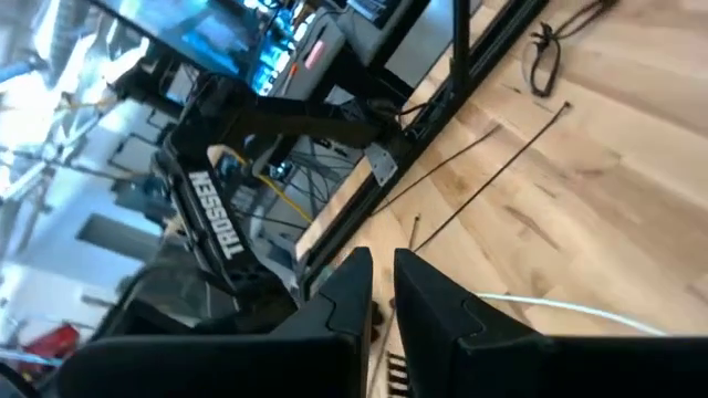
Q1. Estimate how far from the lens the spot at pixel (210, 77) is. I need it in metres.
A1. about 0.420 metres

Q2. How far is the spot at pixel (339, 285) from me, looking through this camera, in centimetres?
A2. about 7.6 centimetres

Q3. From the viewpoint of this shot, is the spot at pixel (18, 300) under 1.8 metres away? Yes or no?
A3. no

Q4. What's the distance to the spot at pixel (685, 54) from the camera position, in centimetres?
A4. about 35.1 centimetres

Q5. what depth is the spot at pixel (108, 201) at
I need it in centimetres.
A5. about 433.0 centimetres

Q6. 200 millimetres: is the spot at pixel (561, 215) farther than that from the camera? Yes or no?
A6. yes

